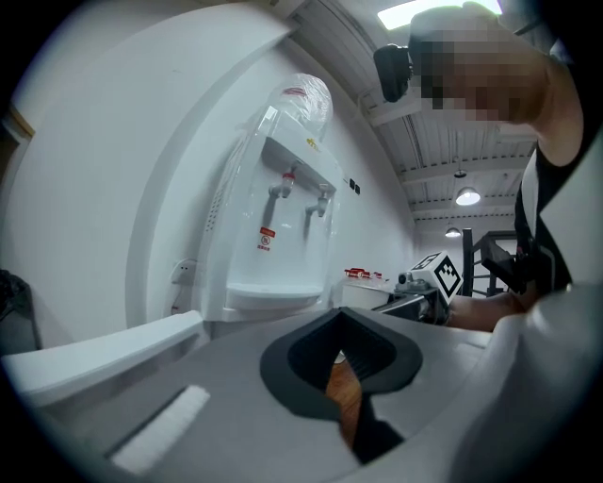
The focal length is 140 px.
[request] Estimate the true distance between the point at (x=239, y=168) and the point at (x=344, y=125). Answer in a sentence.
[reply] I'd say 176 cm.
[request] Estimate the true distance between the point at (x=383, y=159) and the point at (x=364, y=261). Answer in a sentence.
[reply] I'd say 209 cm.
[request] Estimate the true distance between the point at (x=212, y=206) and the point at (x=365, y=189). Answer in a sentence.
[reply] I'd say 169 cm.
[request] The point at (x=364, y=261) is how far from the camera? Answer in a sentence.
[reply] It's 153 cm away.
